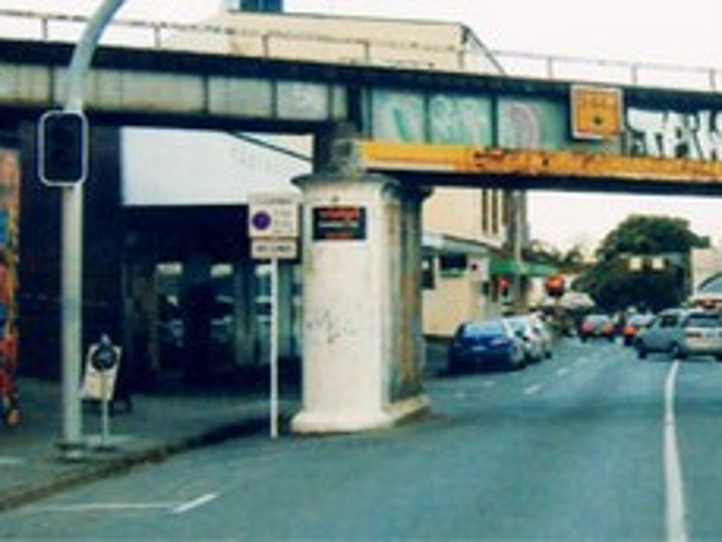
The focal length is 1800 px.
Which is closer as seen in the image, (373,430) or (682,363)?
(373,430)

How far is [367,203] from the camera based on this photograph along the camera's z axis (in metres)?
24.4

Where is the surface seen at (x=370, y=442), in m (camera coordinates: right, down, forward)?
(0.11, 2.02, 21.19)

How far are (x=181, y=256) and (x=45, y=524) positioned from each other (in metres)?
26.6

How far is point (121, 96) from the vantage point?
23766 mm

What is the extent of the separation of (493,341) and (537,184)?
19116 mm

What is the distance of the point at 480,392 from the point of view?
35.0 metres

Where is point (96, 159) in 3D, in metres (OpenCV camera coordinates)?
(-5.04, -2.14, 34.73)

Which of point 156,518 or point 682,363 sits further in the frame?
point 682,363

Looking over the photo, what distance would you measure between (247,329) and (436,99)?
20.3 metres

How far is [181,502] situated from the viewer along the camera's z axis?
570 inches

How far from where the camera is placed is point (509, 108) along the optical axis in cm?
2633

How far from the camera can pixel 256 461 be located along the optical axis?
18701 mm

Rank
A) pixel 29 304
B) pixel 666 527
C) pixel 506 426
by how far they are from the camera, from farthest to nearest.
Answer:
pixel 29 304
pixel 506 426
pixel 666 527

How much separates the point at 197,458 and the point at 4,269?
619 centimetres

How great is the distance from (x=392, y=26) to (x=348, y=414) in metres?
48.0

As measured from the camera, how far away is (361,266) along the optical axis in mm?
24170

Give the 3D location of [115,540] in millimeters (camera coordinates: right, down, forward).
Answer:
(-1618, 1781, 12013)

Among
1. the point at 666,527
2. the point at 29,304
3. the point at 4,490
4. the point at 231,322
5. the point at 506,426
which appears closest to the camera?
the point at 666,527

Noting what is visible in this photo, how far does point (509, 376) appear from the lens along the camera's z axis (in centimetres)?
4332

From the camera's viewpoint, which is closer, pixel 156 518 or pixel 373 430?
pixel 156 518

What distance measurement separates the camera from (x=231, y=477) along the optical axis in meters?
16.7

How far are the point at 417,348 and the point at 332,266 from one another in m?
3.75
